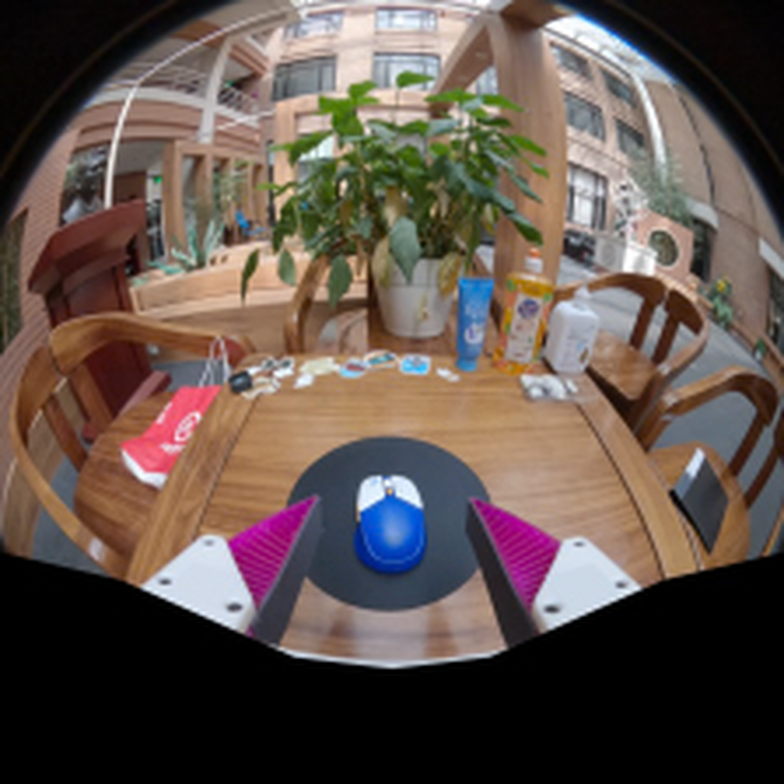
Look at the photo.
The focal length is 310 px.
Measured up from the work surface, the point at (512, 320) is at 0.10 m.
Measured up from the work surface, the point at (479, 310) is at 0.11 m.
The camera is 0.27 m above the work surface.
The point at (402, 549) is 0.03 m above the work surface.
